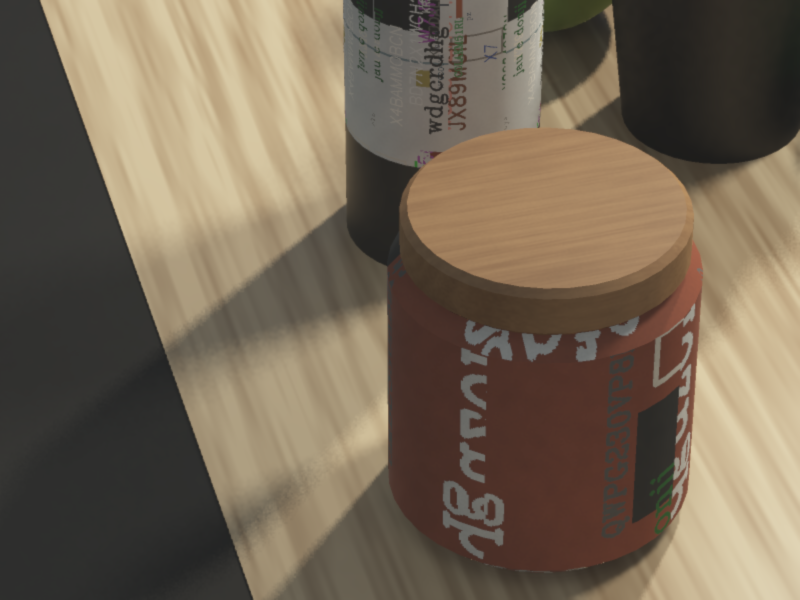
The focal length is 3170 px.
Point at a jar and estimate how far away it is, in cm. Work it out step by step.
Position in the image: (542, 349)
Opposite edges: (545, 128), (545, 572)
Span in the image = 572 - 128 = 444 px
True span ≈ 12.0 cm
Depth = focal length * true span / span in the image = 3170 * 12.0 / 444 = 85.7 cm
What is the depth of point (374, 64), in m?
0.936
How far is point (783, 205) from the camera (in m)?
1.003
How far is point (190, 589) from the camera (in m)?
0.859
